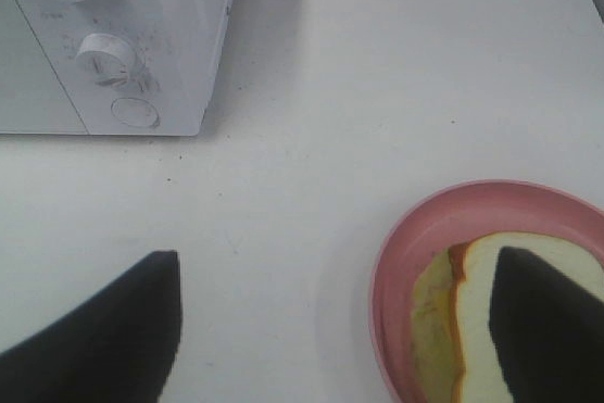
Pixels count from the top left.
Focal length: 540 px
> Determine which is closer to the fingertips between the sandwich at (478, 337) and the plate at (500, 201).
sandwich
